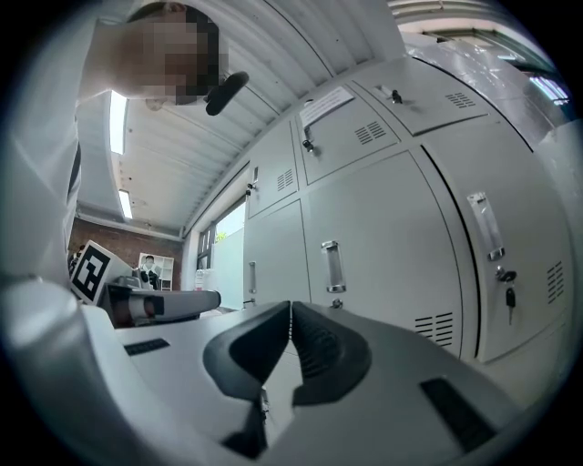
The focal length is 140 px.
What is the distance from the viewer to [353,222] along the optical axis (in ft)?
0.887

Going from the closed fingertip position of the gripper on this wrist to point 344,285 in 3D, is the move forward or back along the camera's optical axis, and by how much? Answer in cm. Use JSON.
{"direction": "forward", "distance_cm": 14.8}

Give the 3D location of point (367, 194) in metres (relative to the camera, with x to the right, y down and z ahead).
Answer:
(0.157, -0.083, 0.262)

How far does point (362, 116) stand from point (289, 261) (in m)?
0.462

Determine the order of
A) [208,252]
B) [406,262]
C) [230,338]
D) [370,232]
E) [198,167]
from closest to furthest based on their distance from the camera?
[230,338]
[406,262]
[370,232]
[198,167]
[208,252]

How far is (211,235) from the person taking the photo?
296.1 cm

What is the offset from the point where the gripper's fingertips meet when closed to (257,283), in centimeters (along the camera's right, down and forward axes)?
(-10.8, 11.0, 32.0)

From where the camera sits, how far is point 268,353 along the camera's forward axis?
0.076 meters

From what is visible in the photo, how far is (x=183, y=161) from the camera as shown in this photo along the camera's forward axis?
5.457ft

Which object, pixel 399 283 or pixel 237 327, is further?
pixel 399 283

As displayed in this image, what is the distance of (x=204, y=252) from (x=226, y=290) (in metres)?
1.507

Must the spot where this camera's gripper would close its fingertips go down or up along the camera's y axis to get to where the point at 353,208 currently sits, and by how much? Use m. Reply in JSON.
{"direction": "up", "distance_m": 0.106}

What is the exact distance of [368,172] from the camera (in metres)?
0.267

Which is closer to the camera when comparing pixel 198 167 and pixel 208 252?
pixel 198 167

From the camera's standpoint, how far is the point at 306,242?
338 millimetres

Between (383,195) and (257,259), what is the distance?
40.2 cm

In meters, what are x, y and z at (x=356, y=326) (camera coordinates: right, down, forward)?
(0.037, 0.053, 0.066)

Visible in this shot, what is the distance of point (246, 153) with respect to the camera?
5.290 ft

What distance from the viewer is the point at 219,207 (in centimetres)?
253.3

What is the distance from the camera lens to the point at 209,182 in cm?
221.6

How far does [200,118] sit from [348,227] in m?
2.032

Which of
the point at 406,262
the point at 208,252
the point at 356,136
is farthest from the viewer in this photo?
the point at 208,252

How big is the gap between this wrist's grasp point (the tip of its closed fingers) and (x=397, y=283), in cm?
20.9

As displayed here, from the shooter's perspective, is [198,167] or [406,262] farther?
[198,167]

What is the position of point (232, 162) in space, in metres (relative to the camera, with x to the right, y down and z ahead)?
(-0.919, -1.093, 1.874)

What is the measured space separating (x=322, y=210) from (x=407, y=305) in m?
0.263

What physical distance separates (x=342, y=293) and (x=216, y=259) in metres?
2.870
